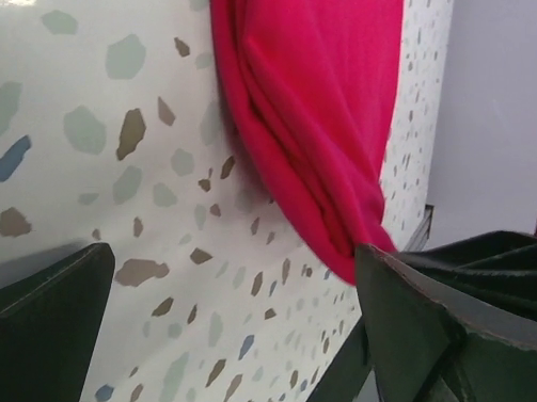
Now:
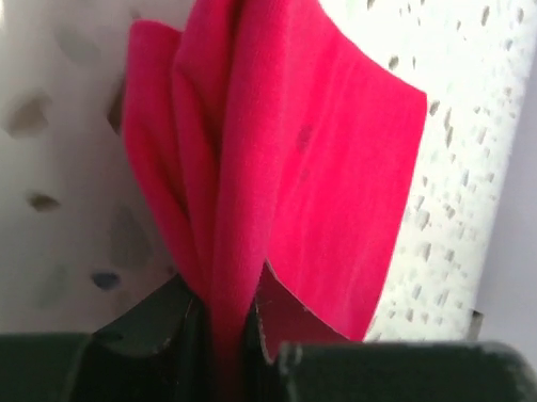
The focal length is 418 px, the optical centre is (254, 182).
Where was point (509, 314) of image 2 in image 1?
[456, 200]
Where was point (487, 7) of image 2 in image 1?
out of view
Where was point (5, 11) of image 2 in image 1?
out of view
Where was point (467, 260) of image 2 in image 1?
[421, 134]
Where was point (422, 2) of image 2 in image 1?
out of view
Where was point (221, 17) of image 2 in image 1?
out of view
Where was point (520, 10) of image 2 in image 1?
out of view
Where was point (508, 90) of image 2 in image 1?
out of view
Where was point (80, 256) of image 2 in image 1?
out of view
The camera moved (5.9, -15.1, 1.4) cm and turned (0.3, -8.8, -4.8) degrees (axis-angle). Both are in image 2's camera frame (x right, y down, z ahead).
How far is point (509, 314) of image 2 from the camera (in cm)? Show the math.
Match in image 1: (456, 200)
Lens distortion: small
With the camera's turn undone = (456, 200) rotated by (-0.3, 8.8, 4.8) degrees = (540, 225)
Parallax in y = 225 − 314 = -89 px
Pixels from centre = 225 − 182 = 43 px
Depth = (focal length × move down − pixels from centre × move ahead) ÷ parallax = (418 × (-15.1) − 43 × 1.4) ÷ (-89) = (-6311.8 − 60.2) ÷ (-89) = -6372 ÷ (-89) = 71.6 cm
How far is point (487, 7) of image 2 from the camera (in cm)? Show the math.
Match in image 1: out of view, so can't triangulate
Estimated depth ≈ 37.1 cm
